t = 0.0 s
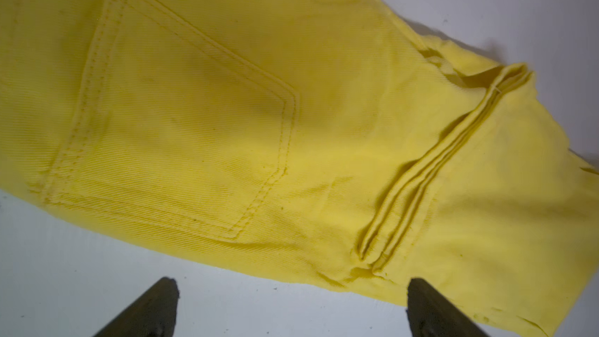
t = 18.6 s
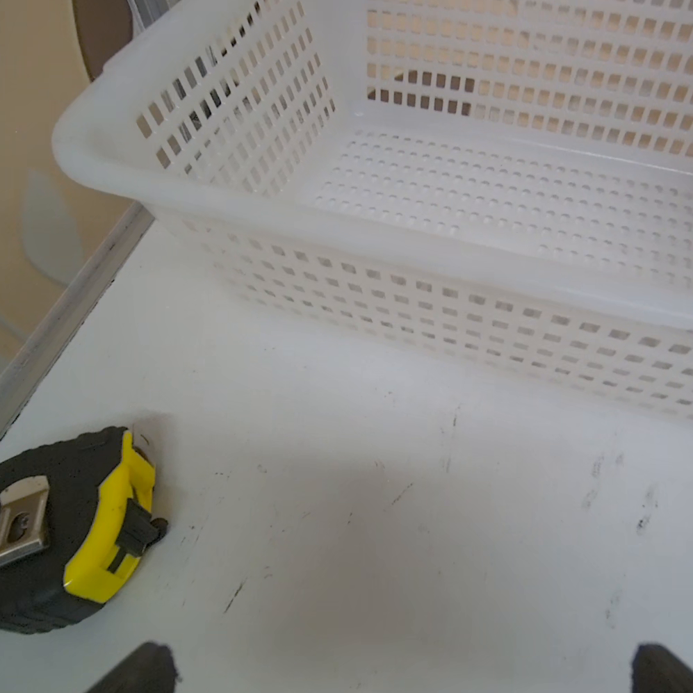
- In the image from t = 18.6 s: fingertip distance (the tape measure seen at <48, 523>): 6 in
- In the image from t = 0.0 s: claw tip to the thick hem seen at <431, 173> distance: 7 in
